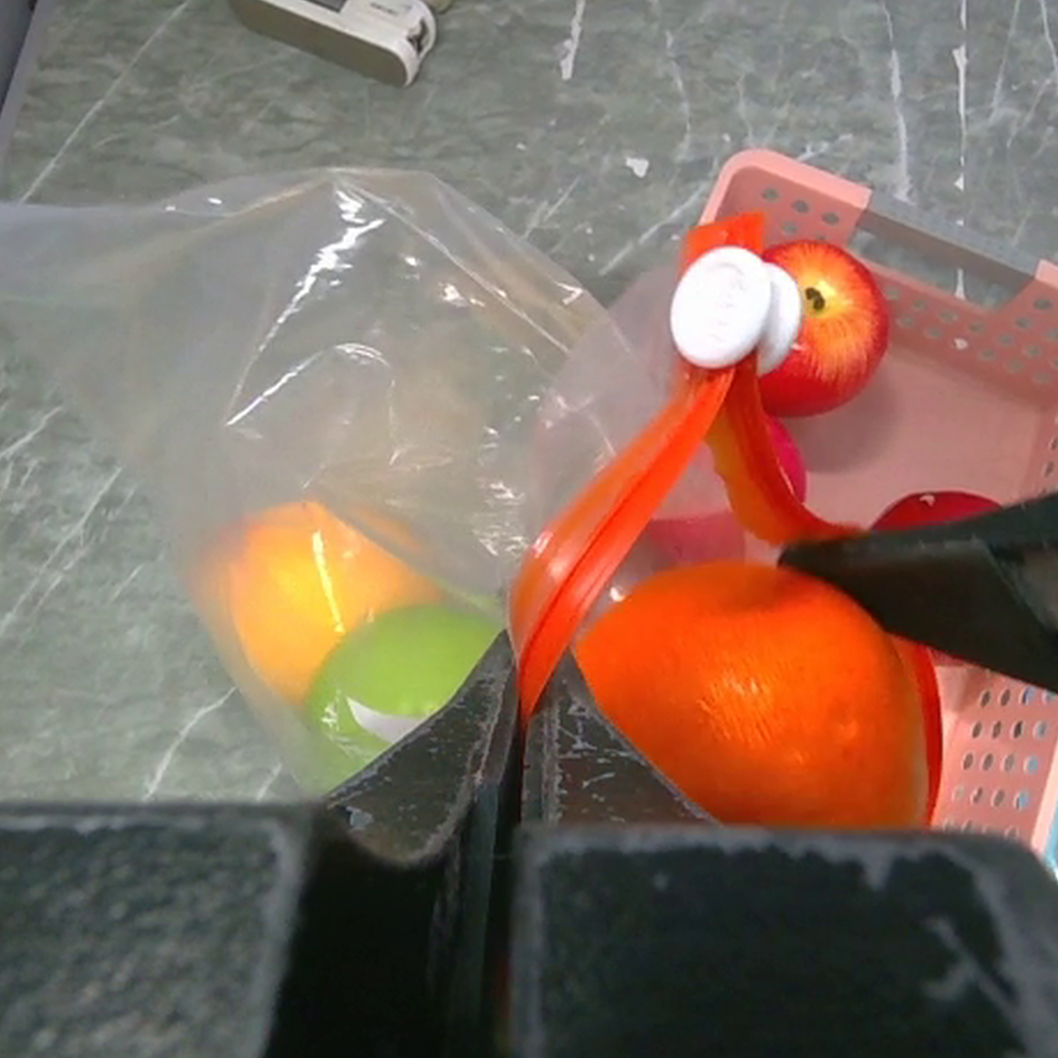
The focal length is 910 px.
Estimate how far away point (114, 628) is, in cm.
40.7
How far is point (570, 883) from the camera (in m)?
0.034
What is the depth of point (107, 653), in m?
0.404
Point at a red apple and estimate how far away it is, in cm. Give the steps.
Position in the image: (840, 344)
Endpoints: (823, 412), (826, 246)
Size in the image = √((826 − 823)² + (412 − 246)²) = 166 px
Real size ≈ 7.3 cm
Distance from the camera = focal length × real size ÷ size in the image = 910 × 7.3 ÷ 166 = 40.0 cm
